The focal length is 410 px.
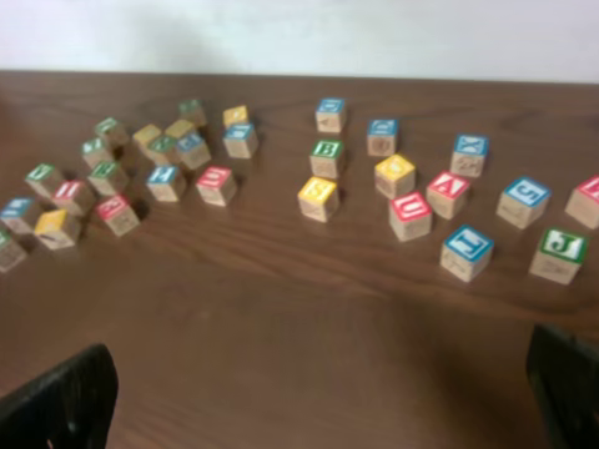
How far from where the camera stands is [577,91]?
482 millimetres

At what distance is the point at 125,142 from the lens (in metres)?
0.581

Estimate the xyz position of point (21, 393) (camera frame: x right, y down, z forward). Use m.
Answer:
(-0.048, 0.029, 0.071)

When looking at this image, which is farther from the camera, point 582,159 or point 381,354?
point 582,159

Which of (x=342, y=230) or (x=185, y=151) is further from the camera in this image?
(x=185, y=151)

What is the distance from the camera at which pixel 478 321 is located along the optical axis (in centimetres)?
32.0

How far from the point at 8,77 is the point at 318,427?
0.920 m

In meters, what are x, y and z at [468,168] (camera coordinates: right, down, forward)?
(0.176, -0.058, 0.414)

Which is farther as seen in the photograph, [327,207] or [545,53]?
[545,53]

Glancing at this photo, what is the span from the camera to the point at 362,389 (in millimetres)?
303

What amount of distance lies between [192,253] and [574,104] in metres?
0.473

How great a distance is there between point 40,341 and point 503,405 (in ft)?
1.318

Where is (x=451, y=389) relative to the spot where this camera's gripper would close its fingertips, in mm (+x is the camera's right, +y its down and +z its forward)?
(108, 86, 195)

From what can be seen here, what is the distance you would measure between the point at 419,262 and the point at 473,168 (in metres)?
0.124

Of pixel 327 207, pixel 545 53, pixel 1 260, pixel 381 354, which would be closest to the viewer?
pixel 381 354

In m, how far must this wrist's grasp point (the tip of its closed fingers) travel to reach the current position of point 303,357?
0.243

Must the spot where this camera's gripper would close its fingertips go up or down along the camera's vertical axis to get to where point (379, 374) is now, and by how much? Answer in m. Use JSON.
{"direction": "down", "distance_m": 0.080}

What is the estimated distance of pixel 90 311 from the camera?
1.305 ft

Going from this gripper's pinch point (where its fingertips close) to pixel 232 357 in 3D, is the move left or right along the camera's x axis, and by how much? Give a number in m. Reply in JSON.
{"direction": "left", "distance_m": 0.058}

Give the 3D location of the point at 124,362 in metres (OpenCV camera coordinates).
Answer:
(-0.152, 0.120, 0.354)

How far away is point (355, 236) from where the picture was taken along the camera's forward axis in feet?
1.306

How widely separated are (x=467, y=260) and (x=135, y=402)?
292mm

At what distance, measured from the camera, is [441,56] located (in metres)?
0.527

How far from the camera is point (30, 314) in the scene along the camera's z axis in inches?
16.07

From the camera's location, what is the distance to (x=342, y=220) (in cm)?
41.4

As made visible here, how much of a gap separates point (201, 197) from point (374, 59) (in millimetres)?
310

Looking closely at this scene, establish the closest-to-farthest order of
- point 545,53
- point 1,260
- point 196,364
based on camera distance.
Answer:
point 196,364, point 1,260, point 545,53
